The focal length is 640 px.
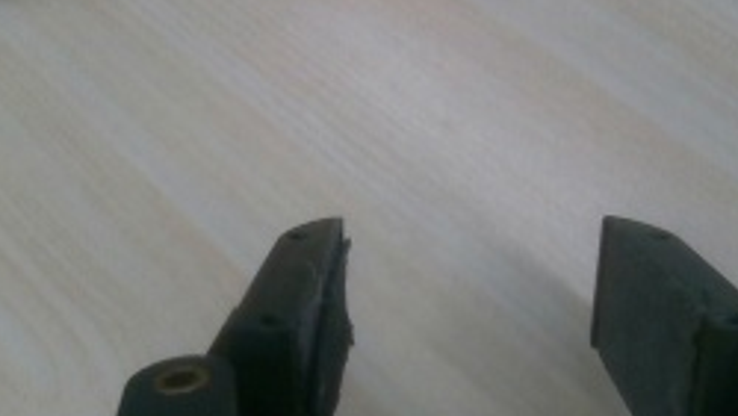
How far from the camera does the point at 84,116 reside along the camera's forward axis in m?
0.17

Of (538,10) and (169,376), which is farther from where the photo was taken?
(538,10)

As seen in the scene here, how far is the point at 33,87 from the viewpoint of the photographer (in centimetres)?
17.4

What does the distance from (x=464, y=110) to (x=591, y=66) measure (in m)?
0.03

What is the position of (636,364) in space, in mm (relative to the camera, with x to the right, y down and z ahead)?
(37, 21, 85)

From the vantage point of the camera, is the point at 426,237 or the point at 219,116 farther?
the point at 219,116

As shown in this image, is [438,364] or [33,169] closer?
[438,364]

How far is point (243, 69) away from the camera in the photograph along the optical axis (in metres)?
0.16

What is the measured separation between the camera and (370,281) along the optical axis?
13.8 centimetres

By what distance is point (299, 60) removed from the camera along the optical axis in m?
0.16

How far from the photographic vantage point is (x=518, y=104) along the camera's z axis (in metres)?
0.14

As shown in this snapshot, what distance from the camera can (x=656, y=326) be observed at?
3.09 inches

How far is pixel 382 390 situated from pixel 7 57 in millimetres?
136

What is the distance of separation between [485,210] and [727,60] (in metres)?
0.06

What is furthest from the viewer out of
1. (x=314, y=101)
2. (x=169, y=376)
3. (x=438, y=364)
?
(x=314, y=101)

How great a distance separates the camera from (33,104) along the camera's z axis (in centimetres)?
17.2

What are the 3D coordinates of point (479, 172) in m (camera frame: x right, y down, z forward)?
(0.024, -0.008, 0.140)

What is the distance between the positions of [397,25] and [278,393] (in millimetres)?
108

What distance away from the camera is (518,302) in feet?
0.42

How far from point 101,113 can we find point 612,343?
134 millimetres

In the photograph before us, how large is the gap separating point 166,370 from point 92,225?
10.0cm

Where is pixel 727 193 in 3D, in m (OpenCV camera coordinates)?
(0.074, -0.003, 0.127)

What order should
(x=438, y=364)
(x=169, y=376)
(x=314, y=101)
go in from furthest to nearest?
(x=314, y=101), (x=438, y=364), (x=169, y=376)
